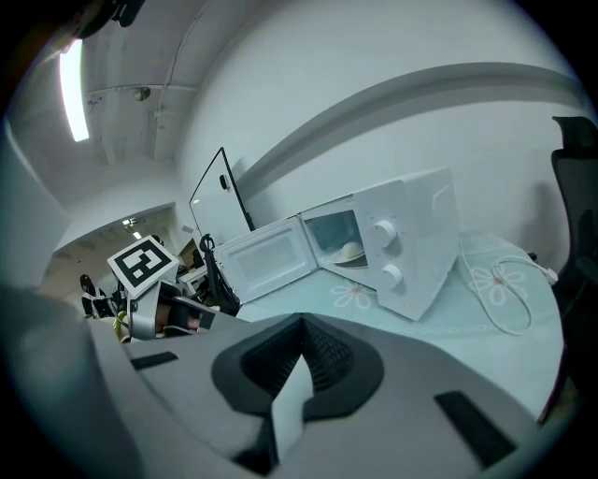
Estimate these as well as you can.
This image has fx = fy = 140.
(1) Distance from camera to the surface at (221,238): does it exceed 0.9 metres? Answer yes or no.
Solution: yes
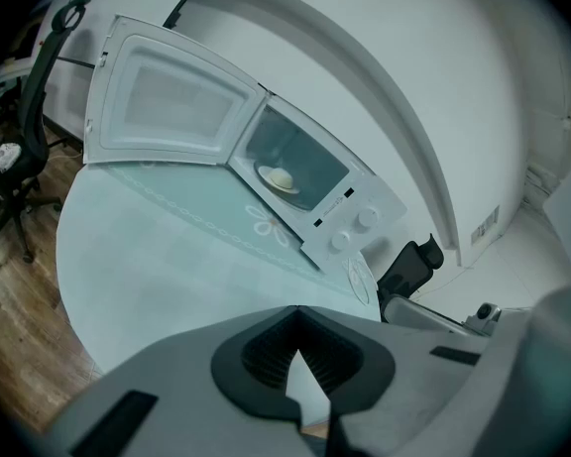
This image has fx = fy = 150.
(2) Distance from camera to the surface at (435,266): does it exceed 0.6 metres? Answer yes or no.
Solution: yes
